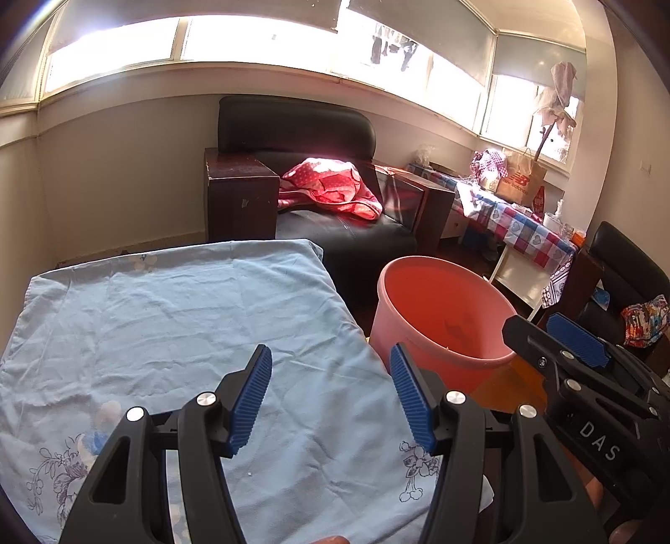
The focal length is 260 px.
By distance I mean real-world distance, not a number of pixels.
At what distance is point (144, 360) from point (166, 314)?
0.072 m

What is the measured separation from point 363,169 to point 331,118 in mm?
311

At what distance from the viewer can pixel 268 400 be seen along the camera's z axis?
211 mm

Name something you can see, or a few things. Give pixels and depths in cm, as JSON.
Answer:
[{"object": "pale blue sheet", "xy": [167, 327], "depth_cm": 25.2}]

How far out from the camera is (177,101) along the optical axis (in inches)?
30.57

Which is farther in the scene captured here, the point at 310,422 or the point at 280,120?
the point at 280,120

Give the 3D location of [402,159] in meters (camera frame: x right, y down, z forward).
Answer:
(0.502, -0.905, 1.668)

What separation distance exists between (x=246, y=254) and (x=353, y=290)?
56.6 cm

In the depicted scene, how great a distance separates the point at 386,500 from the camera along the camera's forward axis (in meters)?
0.142

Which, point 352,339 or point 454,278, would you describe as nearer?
point 352,339

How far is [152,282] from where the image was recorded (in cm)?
30.2

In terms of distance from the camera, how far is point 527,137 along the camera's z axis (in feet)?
4.728

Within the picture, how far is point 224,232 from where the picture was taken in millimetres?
606

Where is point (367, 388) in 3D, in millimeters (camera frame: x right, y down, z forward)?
(34, 100, 233)

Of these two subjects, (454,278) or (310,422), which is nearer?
(310,422)

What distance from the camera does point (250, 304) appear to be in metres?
0.310

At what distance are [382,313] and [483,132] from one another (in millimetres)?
2468

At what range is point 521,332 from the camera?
0.111 m
